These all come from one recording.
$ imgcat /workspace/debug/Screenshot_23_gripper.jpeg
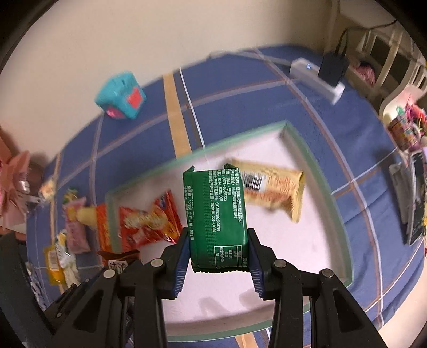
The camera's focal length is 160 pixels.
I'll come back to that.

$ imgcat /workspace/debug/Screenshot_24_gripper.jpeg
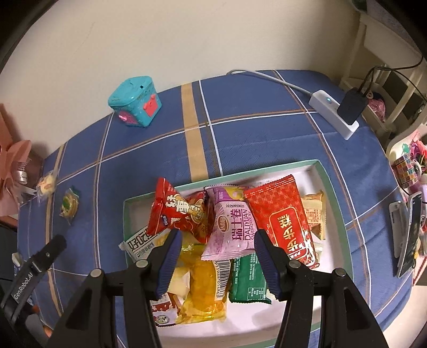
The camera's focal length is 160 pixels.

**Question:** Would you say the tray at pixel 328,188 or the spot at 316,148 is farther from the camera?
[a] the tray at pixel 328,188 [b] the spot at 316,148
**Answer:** [b]

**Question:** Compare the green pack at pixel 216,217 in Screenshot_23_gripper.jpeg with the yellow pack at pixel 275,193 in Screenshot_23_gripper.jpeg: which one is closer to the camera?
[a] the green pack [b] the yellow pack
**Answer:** [a]

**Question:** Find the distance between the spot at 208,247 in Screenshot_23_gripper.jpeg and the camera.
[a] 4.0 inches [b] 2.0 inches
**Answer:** [a]

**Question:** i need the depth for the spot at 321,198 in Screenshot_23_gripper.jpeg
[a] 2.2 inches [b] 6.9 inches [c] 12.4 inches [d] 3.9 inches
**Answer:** [b]

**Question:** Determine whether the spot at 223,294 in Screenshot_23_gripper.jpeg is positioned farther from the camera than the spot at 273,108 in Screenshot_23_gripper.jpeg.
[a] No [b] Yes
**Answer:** [a]

